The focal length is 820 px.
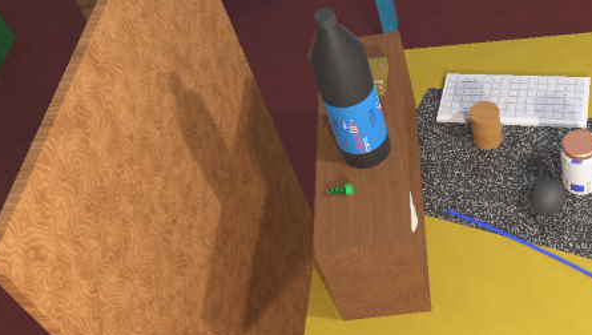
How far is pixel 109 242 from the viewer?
1.314 metres

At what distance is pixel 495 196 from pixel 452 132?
18.6cm

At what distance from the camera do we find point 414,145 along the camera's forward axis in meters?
1.651

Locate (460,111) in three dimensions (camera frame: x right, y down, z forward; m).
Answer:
(0.341, -0.116, 1.666)

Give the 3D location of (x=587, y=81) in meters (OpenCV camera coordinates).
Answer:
(0.597, -0.175, 1.629)

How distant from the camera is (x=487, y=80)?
5.575 feet

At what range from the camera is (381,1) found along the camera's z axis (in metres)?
2.914

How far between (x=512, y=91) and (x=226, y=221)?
670 millimetres

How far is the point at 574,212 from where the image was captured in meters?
1.467

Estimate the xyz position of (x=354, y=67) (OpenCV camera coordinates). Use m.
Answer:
(0.088, -0.150, 1.214)

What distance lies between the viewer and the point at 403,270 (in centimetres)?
132.6

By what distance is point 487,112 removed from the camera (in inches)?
61.45

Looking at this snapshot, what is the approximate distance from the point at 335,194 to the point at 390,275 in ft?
0.525

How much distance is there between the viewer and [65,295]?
46.96 inches

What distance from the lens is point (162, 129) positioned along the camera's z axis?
1.512 m

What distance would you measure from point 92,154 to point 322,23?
40.9 centimetres
